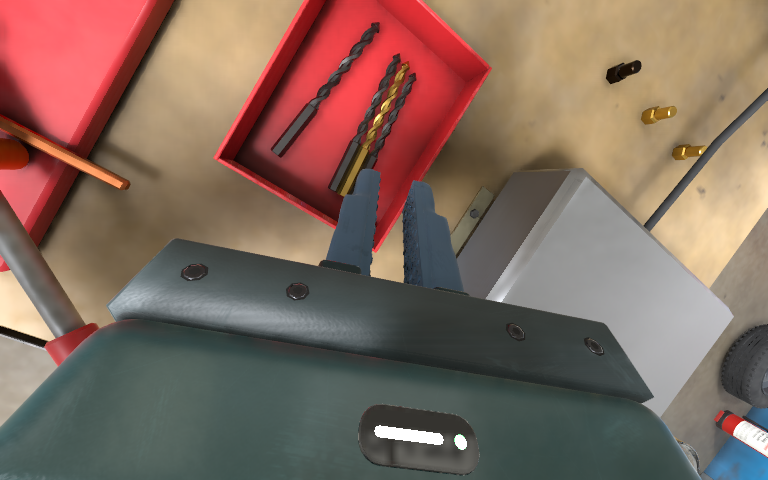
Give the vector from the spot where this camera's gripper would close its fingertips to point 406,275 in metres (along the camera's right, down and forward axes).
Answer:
(0.005, 0.040, -0.037)

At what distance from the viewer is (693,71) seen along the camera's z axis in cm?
32.5

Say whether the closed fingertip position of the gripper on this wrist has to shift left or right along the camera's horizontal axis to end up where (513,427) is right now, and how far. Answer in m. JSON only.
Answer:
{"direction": "right", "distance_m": 0.018}

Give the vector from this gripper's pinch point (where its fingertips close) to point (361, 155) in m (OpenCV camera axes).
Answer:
(-0.024, -0.049, 0.097)

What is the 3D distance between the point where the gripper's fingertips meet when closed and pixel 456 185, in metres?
0.156

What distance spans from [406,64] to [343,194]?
4.85 inches

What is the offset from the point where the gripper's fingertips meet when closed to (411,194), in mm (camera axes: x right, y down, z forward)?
(9, 3, -11)

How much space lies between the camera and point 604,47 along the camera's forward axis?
29.3cm

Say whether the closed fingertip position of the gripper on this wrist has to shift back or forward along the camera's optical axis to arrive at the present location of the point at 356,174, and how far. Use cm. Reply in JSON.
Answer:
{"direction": "forward", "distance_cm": 10.0}

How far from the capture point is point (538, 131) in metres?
0.296

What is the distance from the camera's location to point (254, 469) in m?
0.036

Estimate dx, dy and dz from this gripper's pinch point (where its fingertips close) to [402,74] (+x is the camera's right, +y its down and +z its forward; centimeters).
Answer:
(1.2, -11.7, 9.3)

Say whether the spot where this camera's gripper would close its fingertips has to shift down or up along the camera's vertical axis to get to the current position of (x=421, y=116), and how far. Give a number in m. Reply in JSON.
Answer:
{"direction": "up", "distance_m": 0.089}

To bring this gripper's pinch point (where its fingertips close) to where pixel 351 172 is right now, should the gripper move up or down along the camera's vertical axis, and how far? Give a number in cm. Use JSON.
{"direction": "up", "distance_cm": 3.4}

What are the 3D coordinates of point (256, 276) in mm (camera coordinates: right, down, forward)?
(-27, 8, 60)

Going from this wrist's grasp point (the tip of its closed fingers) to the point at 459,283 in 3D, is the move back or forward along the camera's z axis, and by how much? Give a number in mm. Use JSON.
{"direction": "back", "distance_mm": 58}

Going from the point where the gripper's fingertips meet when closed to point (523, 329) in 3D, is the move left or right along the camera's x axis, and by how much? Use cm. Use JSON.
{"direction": "right", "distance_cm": 2.9}

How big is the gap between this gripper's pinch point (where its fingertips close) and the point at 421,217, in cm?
3.7
